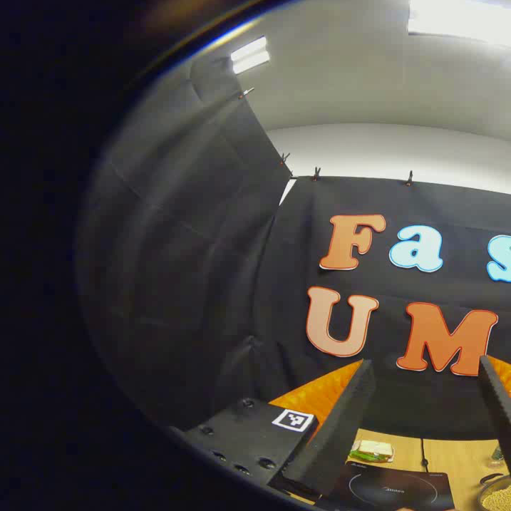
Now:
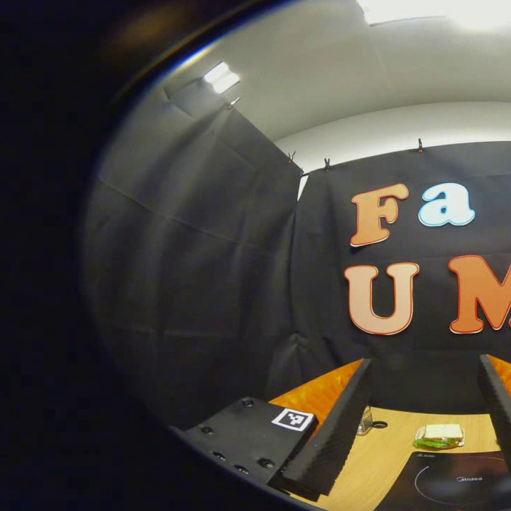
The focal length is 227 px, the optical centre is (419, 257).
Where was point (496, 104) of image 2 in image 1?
[500, 142]
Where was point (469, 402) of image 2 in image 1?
[401, 425]
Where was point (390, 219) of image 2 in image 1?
[361, 250]
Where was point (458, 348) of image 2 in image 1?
[400, 379]
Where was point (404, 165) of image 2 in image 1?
[389, 196]
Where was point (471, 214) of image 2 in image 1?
[439, 262]
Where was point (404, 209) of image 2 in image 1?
[377, 243]
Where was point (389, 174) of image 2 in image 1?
[372, 201]
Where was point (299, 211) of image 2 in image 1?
[278, 217]
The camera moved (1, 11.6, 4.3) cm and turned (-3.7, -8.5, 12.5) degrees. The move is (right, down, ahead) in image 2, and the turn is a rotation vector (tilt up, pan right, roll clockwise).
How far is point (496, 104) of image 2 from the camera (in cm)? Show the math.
Same point in image 1: (500, 142)
Lens distortion: too large to triangulate
Estimated depth ≈ 174.6 cm
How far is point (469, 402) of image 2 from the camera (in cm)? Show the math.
Same point in image 1: (401, 425)
Lens distortion: too large to triangulate
Estimated depth ≈ 65.6 cm
